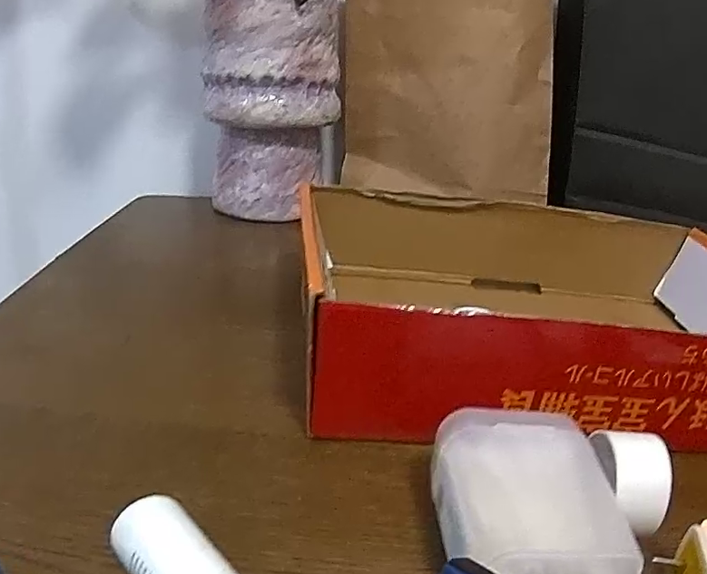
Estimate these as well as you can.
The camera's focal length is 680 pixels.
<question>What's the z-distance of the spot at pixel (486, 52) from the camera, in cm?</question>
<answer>63 centimetres</answer>
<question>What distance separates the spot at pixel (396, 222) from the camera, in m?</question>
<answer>0.51 metres</answer>
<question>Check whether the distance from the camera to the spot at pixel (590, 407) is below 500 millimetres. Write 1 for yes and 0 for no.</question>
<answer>1</answer>
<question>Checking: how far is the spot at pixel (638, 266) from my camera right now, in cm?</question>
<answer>54 centimetres</answer>
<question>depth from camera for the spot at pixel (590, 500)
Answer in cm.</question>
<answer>23 centimetres</answer>
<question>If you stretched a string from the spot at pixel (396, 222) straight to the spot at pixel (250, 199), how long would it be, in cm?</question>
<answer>19 centimetres</answer>
